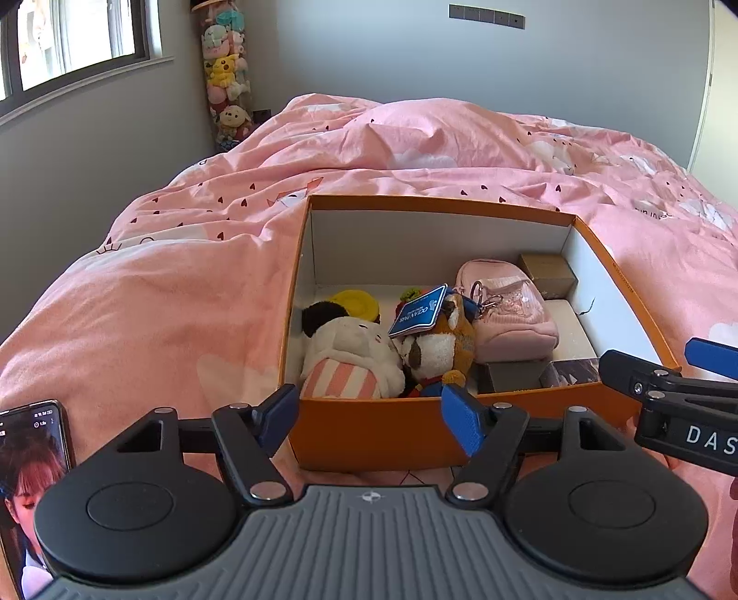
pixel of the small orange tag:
not in this picture
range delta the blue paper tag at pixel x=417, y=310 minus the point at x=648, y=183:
-40.0 cm
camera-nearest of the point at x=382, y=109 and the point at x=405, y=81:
the point at x=382, y=109
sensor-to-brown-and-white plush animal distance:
23.5 cm
